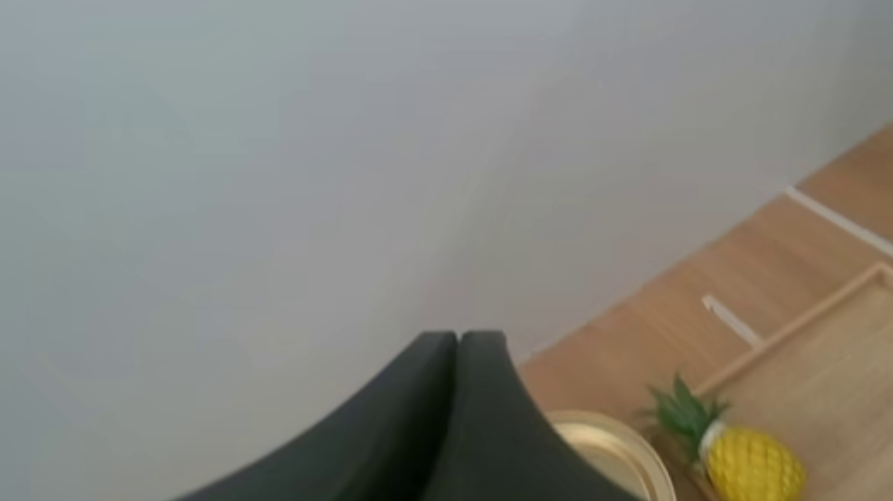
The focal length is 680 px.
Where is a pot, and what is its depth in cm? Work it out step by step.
Location: (634, 453)
Edges: (567, 411), (676, 498)
Size in the image = √((676 - 567)² + (498 - 411)²) = 139 px
True size ≈ 10.5 cm
Depth = focal length · true size / size in the image = 680 · 10.5 / 139 = 51.4 cm
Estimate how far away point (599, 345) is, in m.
0.66
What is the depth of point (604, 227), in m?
0.64
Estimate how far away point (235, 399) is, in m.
0.53
